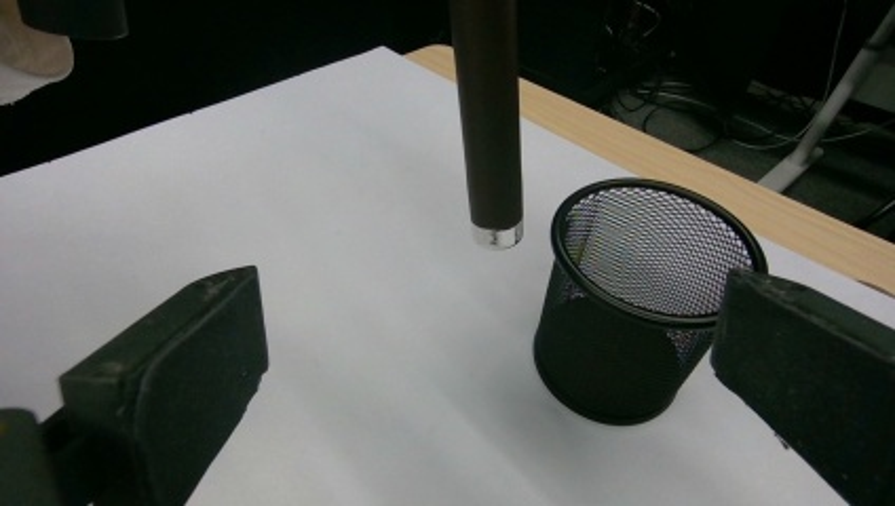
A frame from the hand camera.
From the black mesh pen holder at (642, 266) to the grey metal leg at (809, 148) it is 1583 mm.
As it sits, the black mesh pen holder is 98 mm tall.
